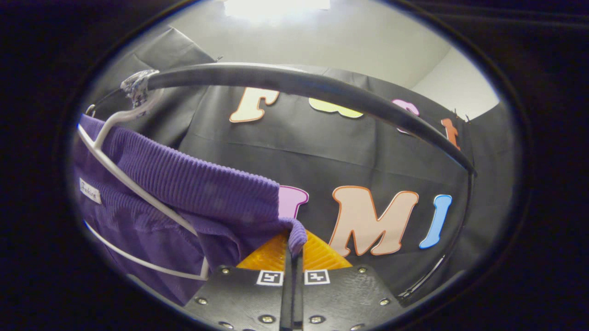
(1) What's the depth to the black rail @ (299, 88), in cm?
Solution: 6.9 centimetres
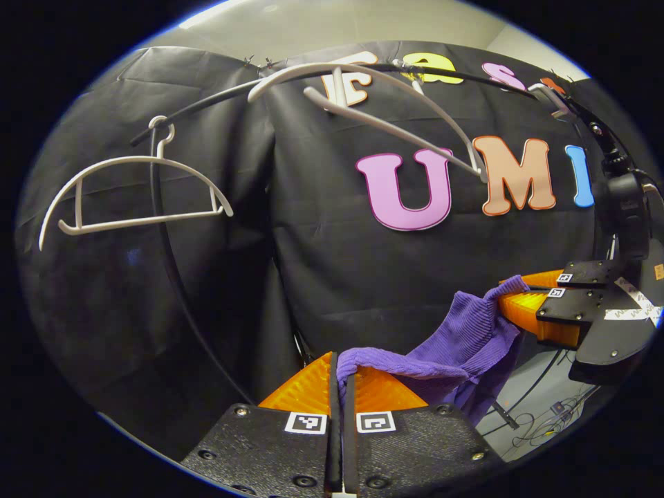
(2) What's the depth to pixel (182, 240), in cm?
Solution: 40.7 centimetres
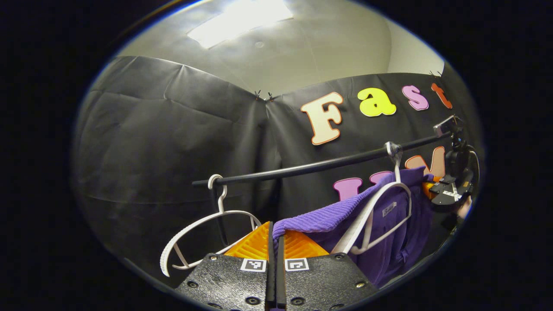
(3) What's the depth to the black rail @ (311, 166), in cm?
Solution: 22.6 centimetres
